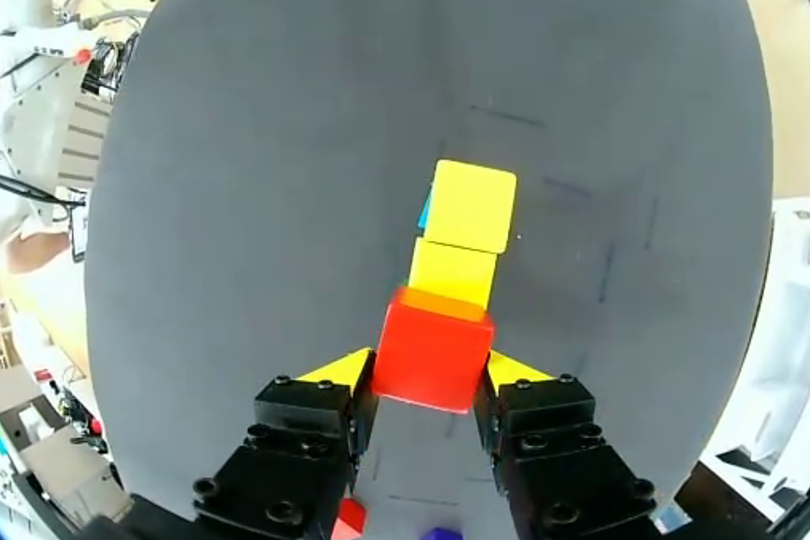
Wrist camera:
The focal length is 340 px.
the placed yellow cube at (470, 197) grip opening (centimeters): 3.0
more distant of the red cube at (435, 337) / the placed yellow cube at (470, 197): placed yellow cube
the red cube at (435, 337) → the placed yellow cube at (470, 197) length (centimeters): 5.4
